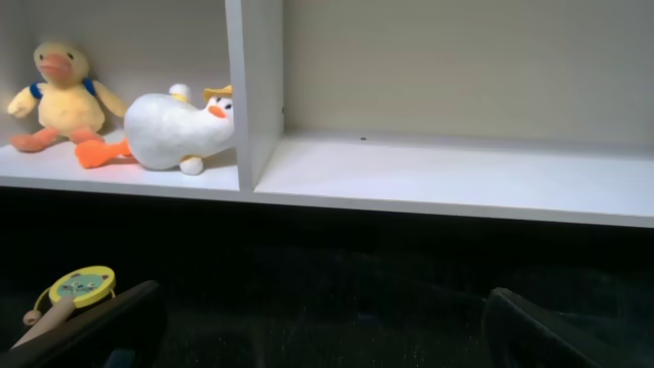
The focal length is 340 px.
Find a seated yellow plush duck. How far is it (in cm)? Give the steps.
Location: (66, 95)
Edges: (54, 44), (70, 139)
Apparent size = √((70 − 54)² + (139 − 44)²) = 96 px
Real size ≈ 10.8 cm
Distance = focal length × real size / apparent size = 340 × 10.8 / 96 = 38.3 cm
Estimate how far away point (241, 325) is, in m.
0.29
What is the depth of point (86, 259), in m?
0.36
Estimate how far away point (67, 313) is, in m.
0.27
